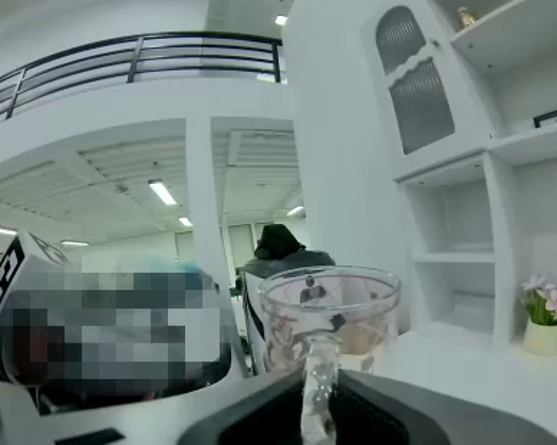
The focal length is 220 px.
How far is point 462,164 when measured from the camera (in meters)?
0.42

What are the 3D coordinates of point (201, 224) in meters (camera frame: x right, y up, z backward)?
(-0.617, -0.007, -1.766)

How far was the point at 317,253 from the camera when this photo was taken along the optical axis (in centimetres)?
120.8

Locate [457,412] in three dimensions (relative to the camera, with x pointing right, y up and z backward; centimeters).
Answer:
(5.9, -6.3, -3.9)

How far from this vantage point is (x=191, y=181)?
71.19 inches

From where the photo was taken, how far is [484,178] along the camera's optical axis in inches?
20.33

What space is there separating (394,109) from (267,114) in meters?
1.70

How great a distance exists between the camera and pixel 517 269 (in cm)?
34.2

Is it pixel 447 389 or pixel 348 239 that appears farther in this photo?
pixel 348 239

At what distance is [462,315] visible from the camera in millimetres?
530

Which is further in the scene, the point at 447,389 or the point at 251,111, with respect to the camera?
the point at 251,111

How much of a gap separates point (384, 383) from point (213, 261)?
1.77 meters

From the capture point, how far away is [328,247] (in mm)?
1616

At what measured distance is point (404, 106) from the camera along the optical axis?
1.865 feet

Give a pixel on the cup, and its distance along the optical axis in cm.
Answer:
[326,316], 10.3 cm

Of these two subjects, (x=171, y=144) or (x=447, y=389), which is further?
(x=171, y=144)

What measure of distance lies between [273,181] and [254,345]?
3446 millimetres

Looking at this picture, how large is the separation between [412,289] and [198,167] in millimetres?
1801
